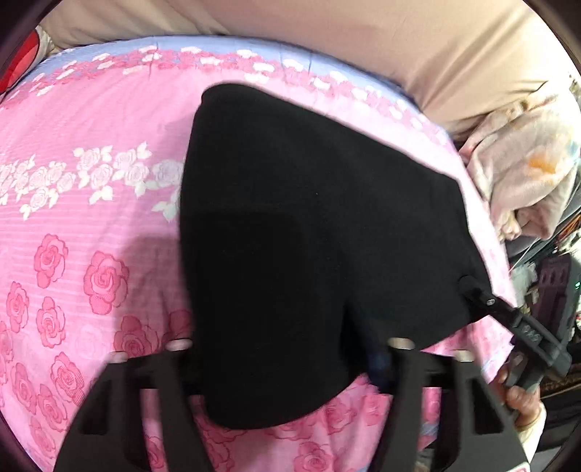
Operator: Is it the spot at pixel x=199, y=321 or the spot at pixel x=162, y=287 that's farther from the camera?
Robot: The spot at pixel x=162, y=287 sits farther back.
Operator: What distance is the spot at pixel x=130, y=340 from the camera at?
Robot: 9.4 cm, roughly.
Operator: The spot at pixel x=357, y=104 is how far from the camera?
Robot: The spot at pixel x=357, y=104 sits about 36.3 cm away.
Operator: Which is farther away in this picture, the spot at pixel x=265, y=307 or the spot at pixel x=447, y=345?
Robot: The more distant is the spot at pixel x=447, y=345.
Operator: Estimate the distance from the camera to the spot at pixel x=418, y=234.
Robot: Estimated at 19.5 cm.
